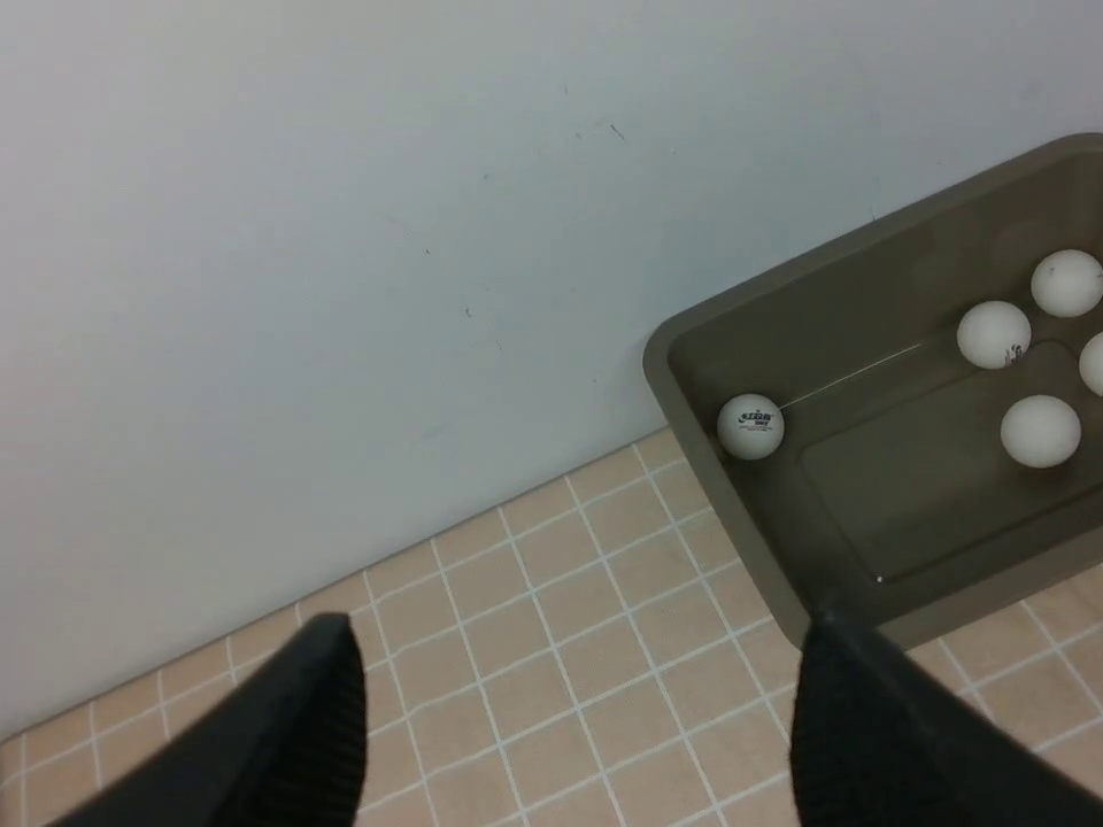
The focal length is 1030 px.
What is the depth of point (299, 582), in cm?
67.0
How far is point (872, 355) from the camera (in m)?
0.647
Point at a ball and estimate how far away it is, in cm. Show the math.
Pixel: (1042, 423)
Endpoints: (1040, 395), (1040, 468)
Apparent size = 468 − 395 = 73 px
True size ≈ 4.0 cm
Depth = focal length × true size / apparent size = 1030 × 4.0 / 73 = 56.4 cm
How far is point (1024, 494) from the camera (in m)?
0.581
